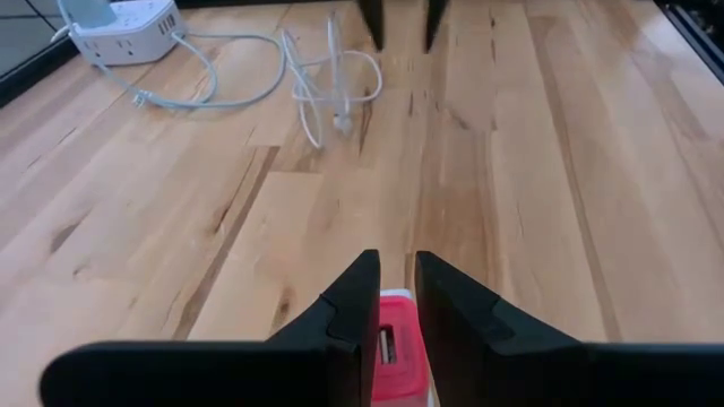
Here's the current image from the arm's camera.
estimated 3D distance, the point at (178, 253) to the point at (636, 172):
12.4 inches
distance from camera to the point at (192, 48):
18.2 inches
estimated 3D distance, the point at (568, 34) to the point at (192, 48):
17.5 inches
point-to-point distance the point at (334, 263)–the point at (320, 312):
6.2 inches
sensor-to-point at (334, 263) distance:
8.8 inches
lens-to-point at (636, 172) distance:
9.8 inches
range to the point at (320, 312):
2.7 inches
